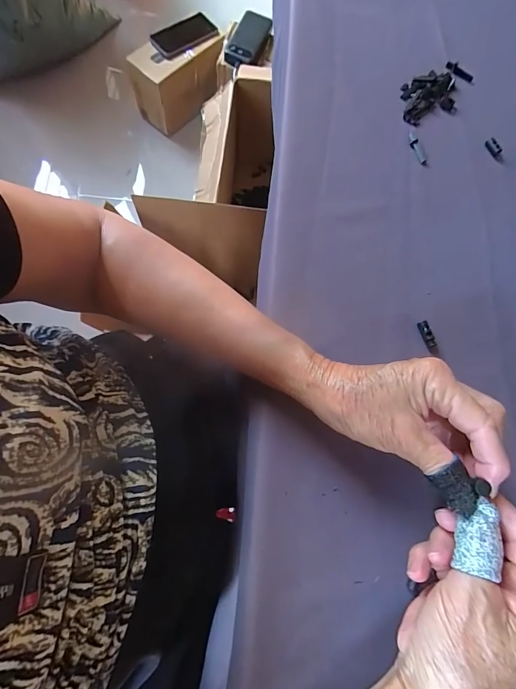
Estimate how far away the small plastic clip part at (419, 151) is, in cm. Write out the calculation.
Edges: (409, 133), (426, 166)
Physical size ≈ 4.0 cm
Size in the image = √((426 - 409)² + (166 - 133)²) = 37 px
Focal length ≈ 360 px
Depth = focal length · physical size / size in the image = 360 · 4.0 / 37 = 38.9 cm
